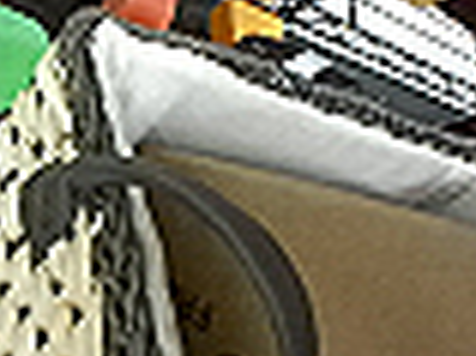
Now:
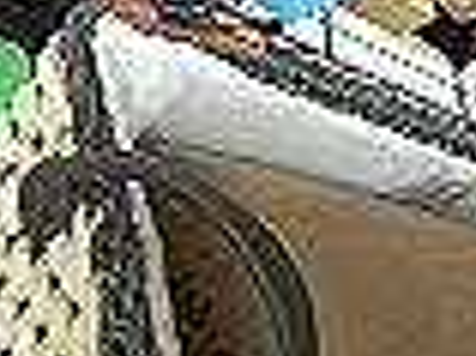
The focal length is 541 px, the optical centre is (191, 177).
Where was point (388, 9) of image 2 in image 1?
out of view
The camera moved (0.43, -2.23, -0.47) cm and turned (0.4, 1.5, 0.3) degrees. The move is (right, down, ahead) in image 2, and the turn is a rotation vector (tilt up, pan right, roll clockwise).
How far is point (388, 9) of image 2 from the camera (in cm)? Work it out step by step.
Same point in image 1: out of view, so can't triangulate
Depth ≈ 51.6 cm
